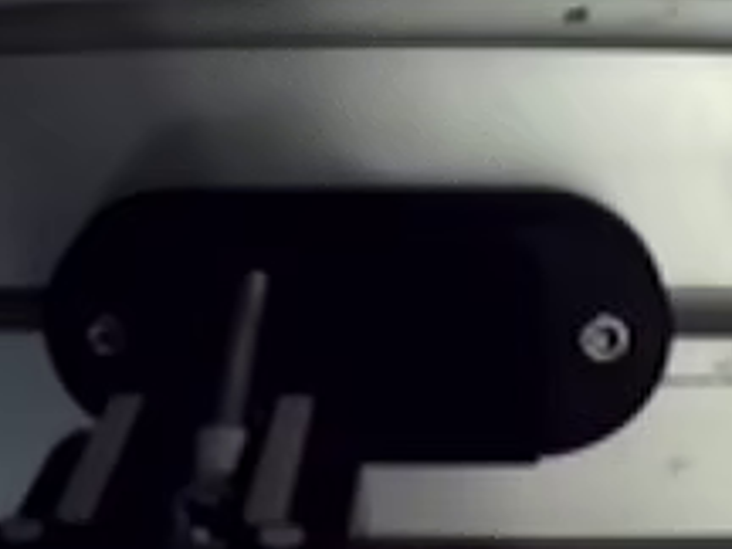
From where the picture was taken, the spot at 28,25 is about 8.3 inches away.
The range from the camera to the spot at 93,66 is 8.1 inches.
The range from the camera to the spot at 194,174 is 8.4 inches.
